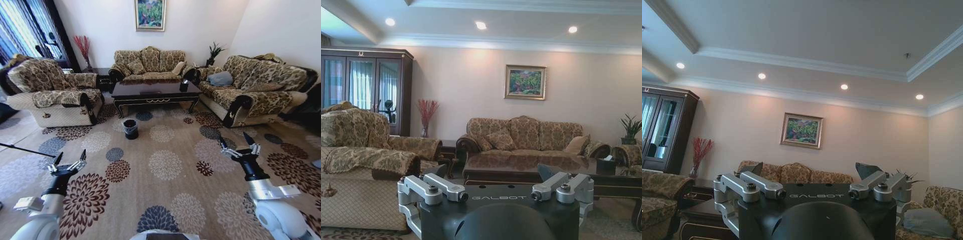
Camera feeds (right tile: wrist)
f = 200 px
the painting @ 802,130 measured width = 0.784 metres
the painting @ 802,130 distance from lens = 3.954 metres
